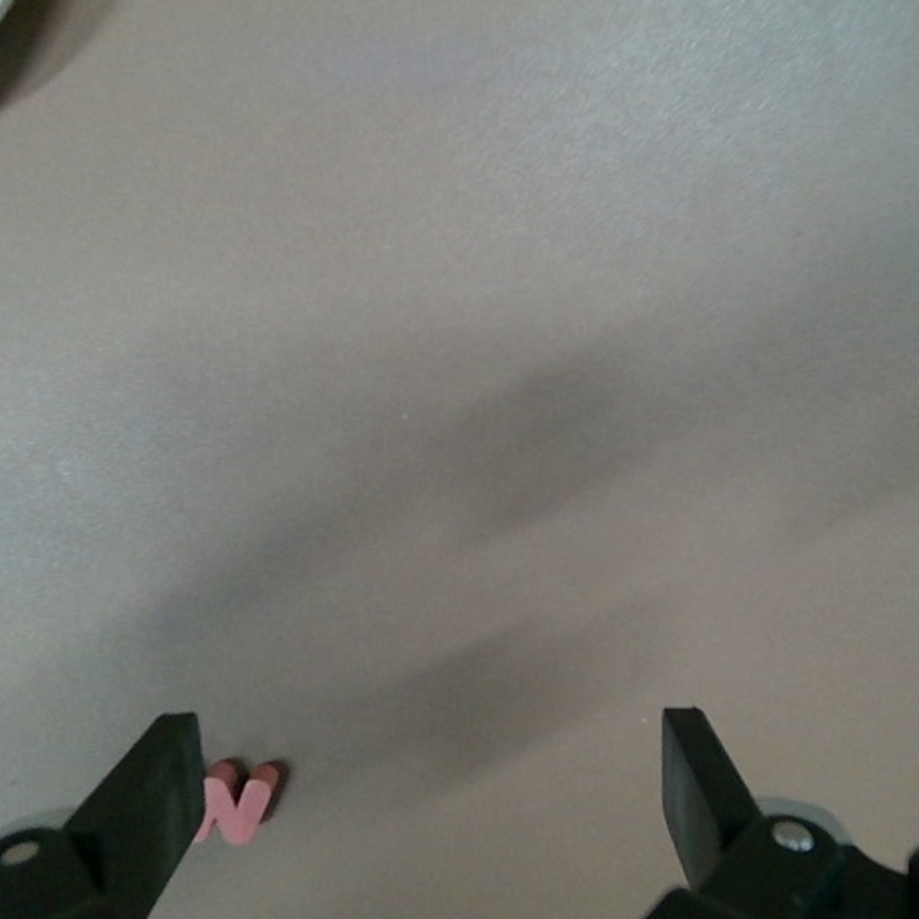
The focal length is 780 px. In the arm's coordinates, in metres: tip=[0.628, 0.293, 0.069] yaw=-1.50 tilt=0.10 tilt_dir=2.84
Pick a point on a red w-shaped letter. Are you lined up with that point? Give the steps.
Red w-shaped letter: pixel (241, 817)
Spot straight below the gripper: (455, 587)
Offset right in the image ~ -0.068 m
Offset up in the image ~ -0.073 m
Image right, in the arm's axes = (cos(yaw), sin(yaw)) = (cos(-1.50), sin(-1.50)) = (0.071, -0.997)
Image up, in the arm's axes = (-sin(yaw), cos(yaw)) = (0.997, 0.071)
Move = offset right * image right + offset up * image up = -0.068 * (0.071, -0.997) + (-0.073) * (0.997, 0.071) = (-0.078, 0.063) m
Goal = tip + move = (0.628, 0.293) + (-0.078, 0.063) = (0.550, 0.356) m
Distance to move = sqrt((-0.078)**2 + 0.063**2) = 0.100 m
Lined up (within 0.02 m)? 0.100 >= 0.02, so no
